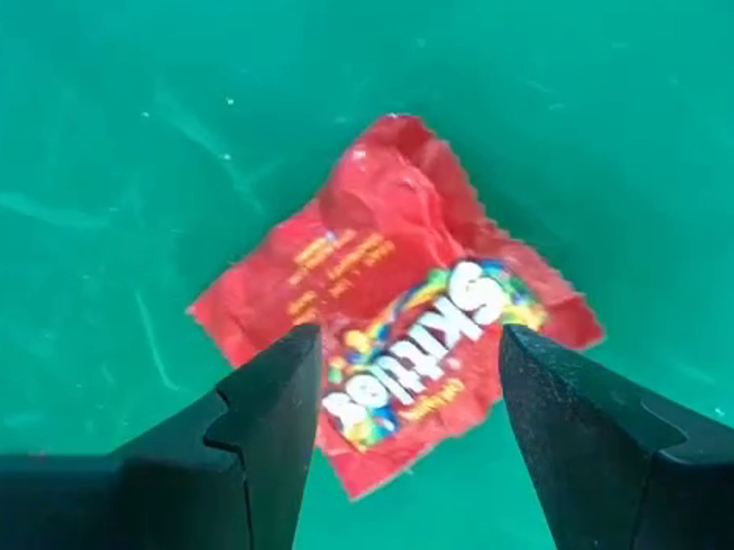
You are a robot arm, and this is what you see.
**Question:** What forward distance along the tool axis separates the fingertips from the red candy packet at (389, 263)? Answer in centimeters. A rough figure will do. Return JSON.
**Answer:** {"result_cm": 2}

